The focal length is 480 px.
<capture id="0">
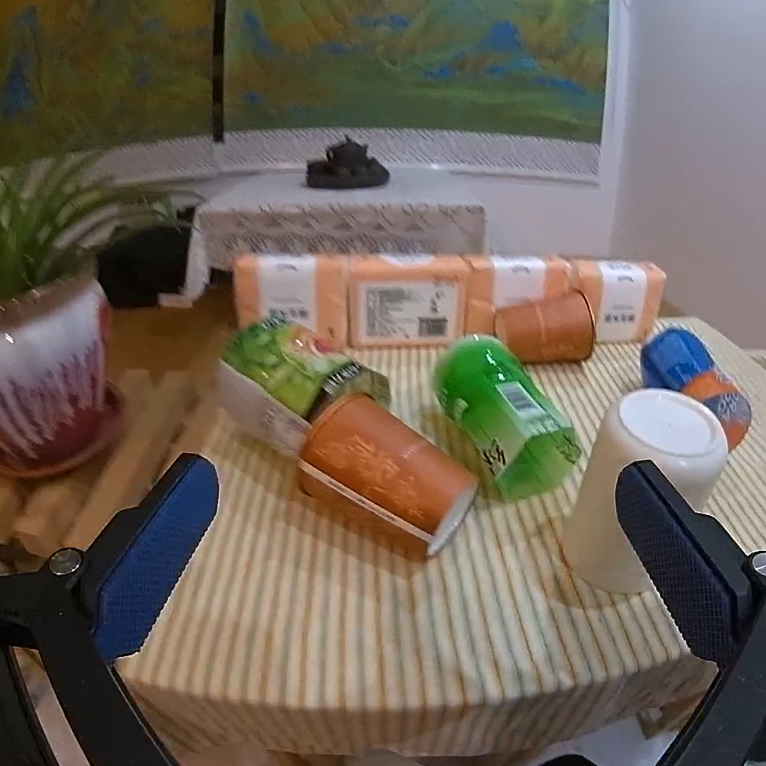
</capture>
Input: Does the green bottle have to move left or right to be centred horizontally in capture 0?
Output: Left.
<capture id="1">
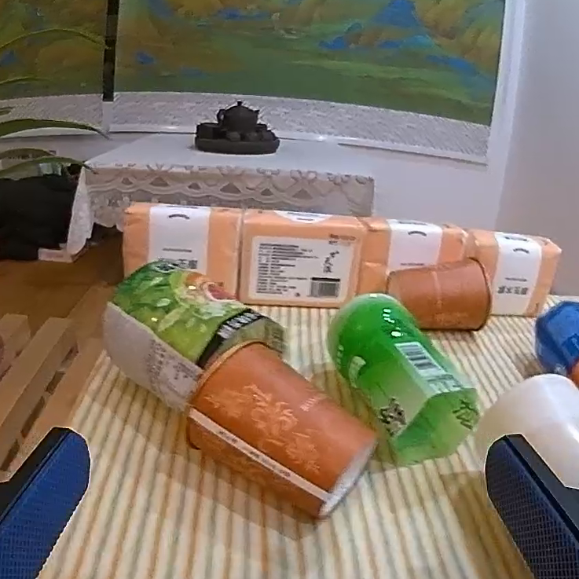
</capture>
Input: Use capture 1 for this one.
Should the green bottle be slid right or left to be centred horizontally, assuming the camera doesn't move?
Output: Left.
